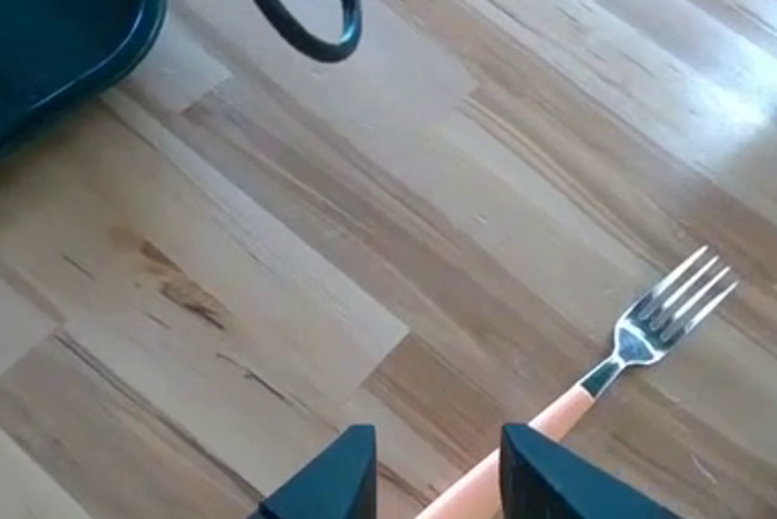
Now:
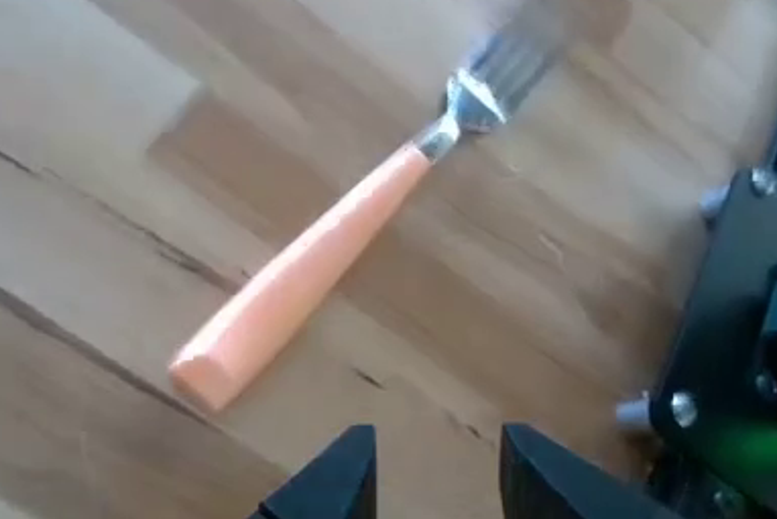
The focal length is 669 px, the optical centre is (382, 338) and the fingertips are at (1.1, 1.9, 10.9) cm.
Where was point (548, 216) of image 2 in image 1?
[705, 444]
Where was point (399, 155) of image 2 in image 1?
[568, 392]
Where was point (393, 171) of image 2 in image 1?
[562, 407]
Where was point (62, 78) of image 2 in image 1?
[311, 326]
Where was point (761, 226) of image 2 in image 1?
out of view
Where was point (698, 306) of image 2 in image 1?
out of view
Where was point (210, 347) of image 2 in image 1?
out of view
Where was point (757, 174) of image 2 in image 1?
out of view
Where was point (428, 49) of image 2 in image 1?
[600, 293]
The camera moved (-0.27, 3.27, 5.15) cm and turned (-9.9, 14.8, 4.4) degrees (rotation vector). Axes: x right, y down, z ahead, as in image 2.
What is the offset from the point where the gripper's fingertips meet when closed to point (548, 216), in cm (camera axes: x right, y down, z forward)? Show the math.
In image 1: (705, 444)
Lens distortion: small
Corrected for the turn = (705, 444) rotated by (9.9, -14.8, -4.4) degrees = (512, 307)
Parallax in y = 307 - 216 = 91 px
Pixels from centre = 307 - 338 = -31 px
Depth = (focal length * move down - pixels from centre * move ahead) / parallax = (669 * 3.27 - (-31) * 5.15) / 91 = (2187.63 - (-159.65)) / 91 = 2347.28 / 91 = 25.8 cm
Right of the camera = (x - centre x) * depth / focal length = (548 - 382) * 25.8 / 669 = 6.4 cm
Down from the camera = (y - centre y) * depth / focal length = (216 - 338) * 25.8 / 669 = -4.7 cm
Offset = (right, down, depth) - fingertips = (6.4, -4.7, 25.8) - (1.1, 1.9, 10.9) = (5.3, -6.6, 14.9) cm
Is that point where the fingertips would close? no
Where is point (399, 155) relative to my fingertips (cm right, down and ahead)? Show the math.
In image 1: (568, 392)
Lens distortion: small
Corrected for the turn = (568, 392) rotated by (9.9, -14.8, -4.4) degrees = (390, 268)
Parallax in y = 268 - 155 = 113 px
Pixels from centre = 268 - 338 = -70 px
Depth = (focal length * move down - pixels from centre * move ahead) / parallax = (669 * 3.27 - (-70) * 5.15) / 113 = (2187.63 - (-360.5)) / 113 = 2548.13 / 113 = 22.5 cm
Right of the camera = (x - centre x) * depth / focal length = (399 - 382) * 22.5 / 669 = 0.6 cm
Down from the camera = (y - centre y) * depth / focal length = (155 - 338) * 22.5 / 669 = -6.2 cm
Offset = (right, down, depth) - fingertips = (0.6, -6.2, 22.5) - (1.1, 1.9, 10.9) = (-0.5, -8.1, 11.6) cm
Is that point where the fingertips would close? no
